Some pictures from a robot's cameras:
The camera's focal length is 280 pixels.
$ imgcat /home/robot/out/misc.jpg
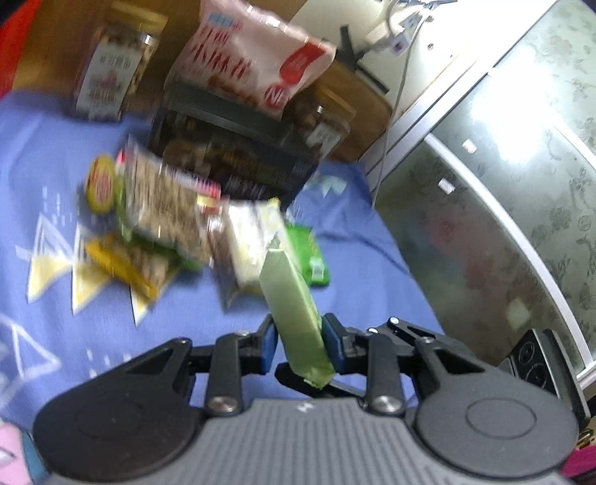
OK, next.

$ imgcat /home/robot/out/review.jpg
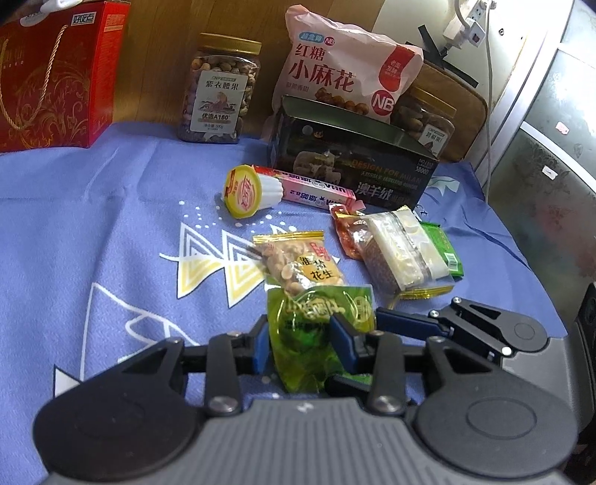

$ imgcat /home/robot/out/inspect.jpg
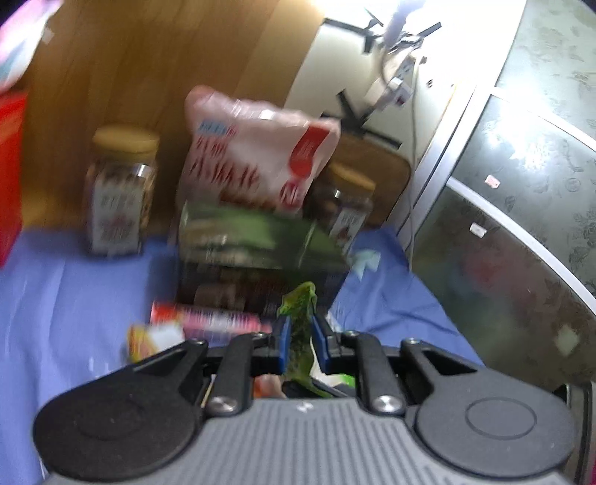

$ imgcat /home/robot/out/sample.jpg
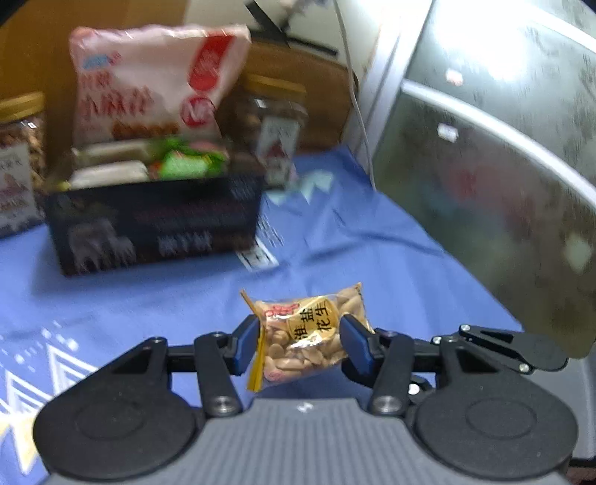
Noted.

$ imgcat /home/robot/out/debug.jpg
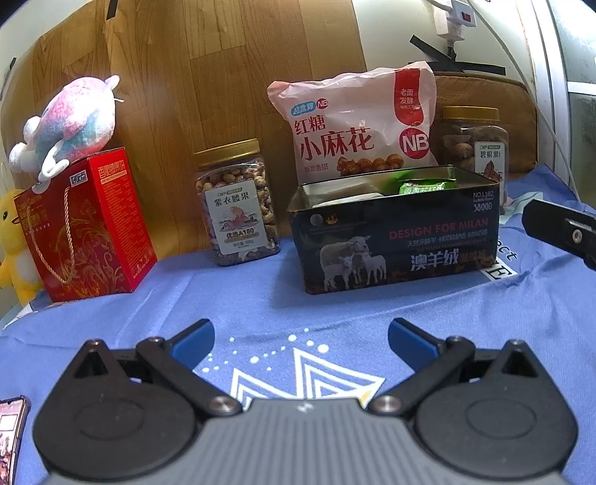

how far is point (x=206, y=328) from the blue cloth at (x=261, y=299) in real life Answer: 15.5 centimetres
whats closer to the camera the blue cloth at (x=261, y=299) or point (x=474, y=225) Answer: Point (x=474, y=225)
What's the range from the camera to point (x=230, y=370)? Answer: 18.6 centimetres
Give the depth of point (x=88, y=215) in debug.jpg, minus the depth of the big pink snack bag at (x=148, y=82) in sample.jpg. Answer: 4.8 centimetres
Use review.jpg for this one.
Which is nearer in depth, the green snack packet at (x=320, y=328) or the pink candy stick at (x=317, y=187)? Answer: The green snack packet
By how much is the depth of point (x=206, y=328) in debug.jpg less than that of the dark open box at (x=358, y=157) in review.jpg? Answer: 18.2 centimetres
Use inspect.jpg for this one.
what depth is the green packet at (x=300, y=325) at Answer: 14.2 centimetres
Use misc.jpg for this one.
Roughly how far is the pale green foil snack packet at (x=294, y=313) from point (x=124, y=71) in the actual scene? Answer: 34.4 centimetres
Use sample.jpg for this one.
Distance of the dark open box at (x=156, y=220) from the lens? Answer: 20.5 centimetres
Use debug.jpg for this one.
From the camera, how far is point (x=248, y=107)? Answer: 36.7 centimetres
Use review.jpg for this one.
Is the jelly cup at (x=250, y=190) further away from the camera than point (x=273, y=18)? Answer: Nope
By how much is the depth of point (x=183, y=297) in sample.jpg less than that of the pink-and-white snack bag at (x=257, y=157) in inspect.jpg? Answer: 15.7 centimetres
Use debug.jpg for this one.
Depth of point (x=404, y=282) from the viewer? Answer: 25.2 centimetres
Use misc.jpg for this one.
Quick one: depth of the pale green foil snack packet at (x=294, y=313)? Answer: 12.5 centimetres
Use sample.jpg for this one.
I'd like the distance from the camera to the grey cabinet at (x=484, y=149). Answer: 39.9 centimetres
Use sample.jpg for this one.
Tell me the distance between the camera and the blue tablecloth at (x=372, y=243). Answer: 35.9 centimetres
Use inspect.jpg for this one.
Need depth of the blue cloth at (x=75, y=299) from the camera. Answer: 22.2 centimetres
